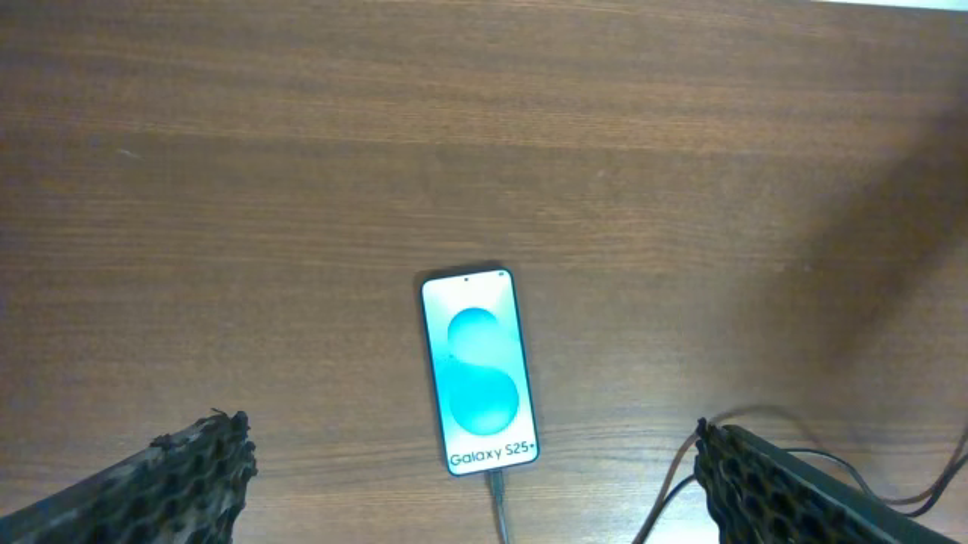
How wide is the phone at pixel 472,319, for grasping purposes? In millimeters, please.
75 millimeters.
